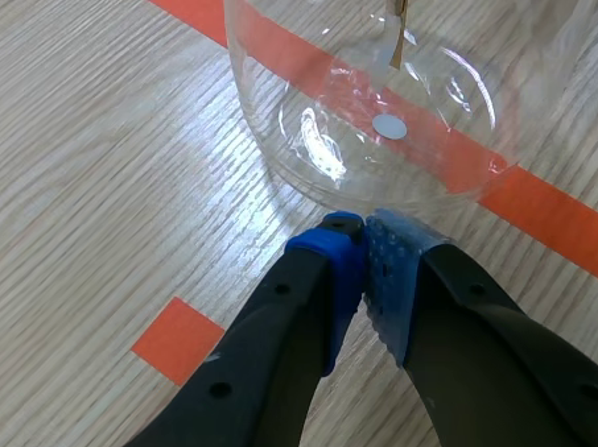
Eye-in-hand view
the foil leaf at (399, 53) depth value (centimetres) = 18.5
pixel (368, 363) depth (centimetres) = 14.5
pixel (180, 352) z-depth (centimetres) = 15.2
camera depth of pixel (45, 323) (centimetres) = 15.9
